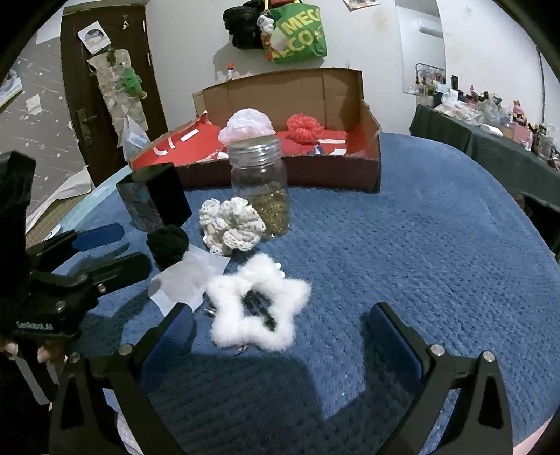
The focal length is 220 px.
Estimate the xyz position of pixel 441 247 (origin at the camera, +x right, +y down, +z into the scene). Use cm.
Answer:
(13.3, 0.4, 14.1)

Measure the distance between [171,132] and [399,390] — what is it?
1.588 ft

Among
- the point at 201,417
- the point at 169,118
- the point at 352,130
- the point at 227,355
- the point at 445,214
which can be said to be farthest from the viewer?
the point at 169,118

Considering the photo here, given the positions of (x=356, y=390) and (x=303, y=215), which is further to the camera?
(x=303, y=215)

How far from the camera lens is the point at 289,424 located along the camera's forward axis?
7.5cm

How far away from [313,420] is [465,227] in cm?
20.9

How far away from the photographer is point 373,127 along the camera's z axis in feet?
0.622

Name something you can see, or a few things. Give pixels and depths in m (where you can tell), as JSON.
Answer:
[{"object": "black pom-pom", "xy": [167, 245], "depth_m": 0.151}, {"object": "metal lid", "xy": [255, 153], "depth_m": 0.134}, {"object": "red mesh puff", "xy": [304, 127]}, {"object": "pale pink puff", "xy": [246, 124], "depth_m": 0.318}, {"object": "cluttered dark table", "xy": [490, 133]}, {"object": "glossy patterned black cube box", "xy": [153, 203], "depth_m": 0.173}]

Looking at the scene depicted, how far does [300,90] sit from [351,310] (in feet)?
1.387

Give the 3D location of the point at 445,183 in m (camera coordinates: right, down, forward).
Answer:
(0.221, -0.080, 0.217)

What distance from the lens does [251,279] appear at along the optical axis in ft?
0.419

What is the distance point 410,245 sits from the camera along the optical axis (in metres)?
0.149

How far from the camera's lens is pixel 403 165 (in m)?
0.262

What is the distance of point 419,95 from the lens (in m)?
0.848

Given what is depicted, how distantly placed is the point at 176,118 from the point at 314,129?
1603 mm

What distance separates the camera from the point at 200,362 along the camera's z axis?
10.4 cm

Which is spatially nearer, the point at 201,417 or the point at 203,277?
the point at 201,417

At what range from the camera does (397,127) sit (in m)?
1.051
